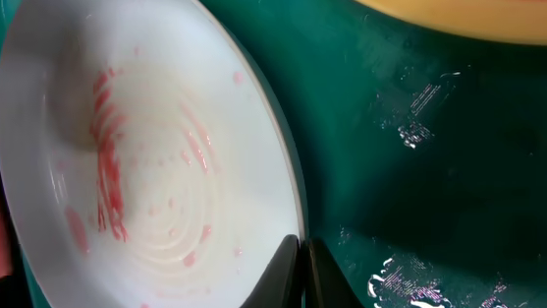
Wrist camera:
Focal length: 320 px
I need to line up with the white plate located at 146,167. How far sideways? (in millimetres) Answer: left 76 millimetres
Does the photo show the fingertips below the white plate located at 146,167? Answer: yes
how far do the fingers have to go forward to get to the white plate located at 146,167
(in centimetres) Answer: about 6 centimetres
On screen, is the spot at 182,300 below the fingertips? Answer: yes
